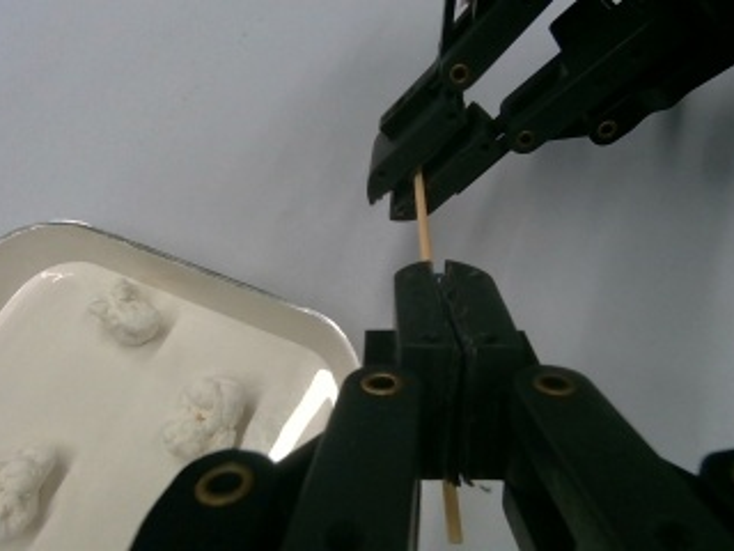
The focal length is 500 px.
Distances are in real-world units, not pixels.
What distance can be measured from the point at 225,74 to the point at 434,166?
5.89 inches

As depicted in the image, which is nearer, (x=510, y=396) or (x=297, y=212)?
(x=510, y=396)

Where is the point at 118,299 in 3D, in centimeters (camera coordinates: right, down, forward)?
(-8.6, 0.8, 17.6)

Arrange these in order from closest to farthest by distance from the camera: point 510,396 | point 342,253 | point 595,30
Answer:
1. point 510,396
2. point 595,30
3. point 342,253

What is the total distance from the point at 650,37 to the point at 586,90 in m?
0.018

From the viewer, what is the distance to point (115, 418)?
0.170 metres

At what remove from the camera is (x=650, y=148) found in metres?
0.218

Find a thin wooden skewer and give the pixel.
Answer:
(423,226)

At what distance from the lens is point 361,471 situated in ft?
0.184

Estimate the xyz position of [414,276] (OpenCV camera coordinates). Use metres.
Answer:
(0.010, 0.000, 0.105)

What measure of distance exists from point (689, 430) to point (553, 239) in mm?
83

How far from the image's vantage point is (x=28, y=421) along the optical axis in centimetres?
17.2

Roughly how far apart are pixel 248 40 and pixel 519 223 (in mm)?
170

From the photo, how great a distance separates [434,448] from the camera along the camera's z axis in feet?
0.265

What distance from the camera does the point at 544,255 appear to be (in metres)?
0.196

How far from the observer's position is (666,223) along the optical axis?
0.200 metres

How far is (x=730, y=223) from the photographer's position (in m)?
0.199

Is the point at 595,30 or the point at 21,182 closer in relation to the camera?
the point at 595,30
